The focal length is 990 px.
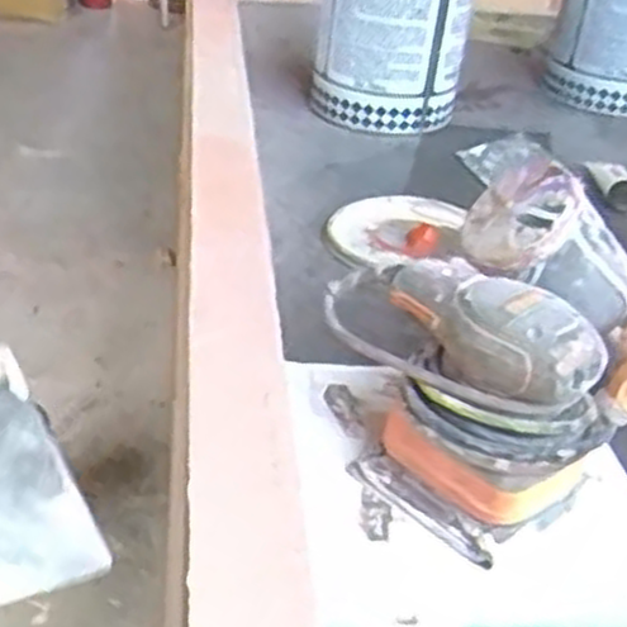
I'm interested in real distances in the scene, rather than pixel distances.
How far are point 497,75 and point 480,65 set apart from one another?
0.03 m

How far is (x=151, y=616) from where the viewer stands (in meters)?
1.44

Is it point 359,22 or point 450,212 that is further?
point 359,22

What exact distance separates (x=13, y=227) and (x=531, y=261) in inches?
72.49

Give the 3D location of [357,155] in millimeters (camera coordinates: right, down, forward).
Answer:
(43, -158, 1007)

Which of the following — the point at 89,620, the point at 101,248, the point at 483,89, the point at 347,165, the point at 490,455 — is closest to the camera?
the point at 490,455

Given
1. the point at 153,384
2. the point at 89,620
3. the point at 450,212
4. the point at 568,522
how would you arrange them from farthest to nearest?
1. the point at 153,384
2. the point at 89,620
3. the point at 450,212
4. the point at 568,522

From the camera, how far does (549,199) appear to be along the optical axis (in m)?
0.60

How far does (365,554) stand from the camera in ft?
1.83

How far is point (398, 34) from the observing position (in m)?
1.01

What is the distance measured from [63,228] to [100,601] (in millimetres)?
1047

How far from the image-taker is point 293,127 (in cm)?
106.9

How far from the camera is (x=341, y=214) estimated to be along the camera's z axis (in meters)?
0.89

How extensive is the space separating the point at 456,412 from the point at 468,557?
0.269ft

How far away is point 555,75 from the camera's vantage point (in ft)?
3.95

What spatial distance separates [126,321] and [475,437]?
4.794 feet

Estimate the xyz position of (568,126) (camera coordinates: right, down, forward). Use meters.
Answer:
(0.282, -0.209, 1.151)

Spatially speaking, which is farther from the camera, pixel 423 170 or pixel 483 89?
pixel 483 89

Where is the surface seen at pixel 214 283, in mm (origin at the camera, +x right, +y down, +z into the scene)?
(-58, -18, 578)

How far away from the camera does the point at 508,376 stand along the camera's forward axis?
0.53m

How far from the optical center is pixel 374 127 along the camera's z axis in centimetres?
107.7

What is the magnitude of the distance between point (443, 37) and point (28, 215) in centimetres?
149.0

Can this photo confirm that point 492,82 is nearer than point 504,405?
No
